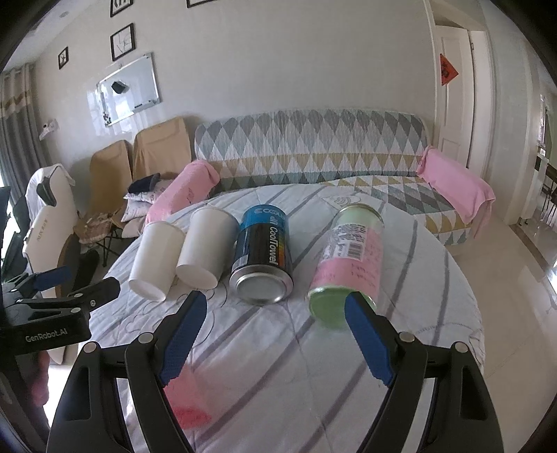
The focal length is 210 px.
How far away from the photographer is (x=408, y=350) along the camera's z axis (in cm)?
6.3

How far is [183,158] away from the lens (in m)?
1.28

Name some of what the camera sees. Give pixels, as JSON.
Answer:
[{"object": "pink cup", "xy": [186, 401]}]

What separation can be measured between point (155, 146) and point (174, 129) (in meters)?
0.19

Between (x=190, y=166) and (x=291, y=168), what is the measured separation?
59.6 centimetres

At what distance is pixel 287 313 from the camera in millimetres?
211

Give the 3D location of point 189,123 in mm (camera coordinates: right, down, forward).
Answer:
(-591, -799, 1248)

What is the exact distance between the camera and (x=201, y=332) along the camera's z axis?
19.9 cm

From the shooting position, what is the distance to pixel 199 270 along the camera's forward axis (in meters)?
0.22

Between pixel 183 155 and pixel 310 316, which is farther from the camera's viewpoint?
pixel 183 155

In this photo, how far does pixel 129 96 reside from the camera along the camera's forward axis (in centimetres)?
105.2

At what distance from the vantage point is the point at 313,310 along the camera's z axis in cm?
18.4

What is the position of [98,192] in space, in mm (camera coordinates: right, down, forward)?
(-1515, -404, 1355)

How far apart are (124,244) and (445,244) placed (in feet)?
7.65

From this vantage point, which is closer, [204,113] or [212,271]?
[212,271]

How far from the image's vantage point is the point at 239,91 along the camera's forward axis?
1129mm

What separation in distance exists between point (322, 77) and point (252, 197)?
1203 millimetres

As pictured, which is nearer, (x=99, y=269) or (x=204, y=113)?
(x=204, y=113)
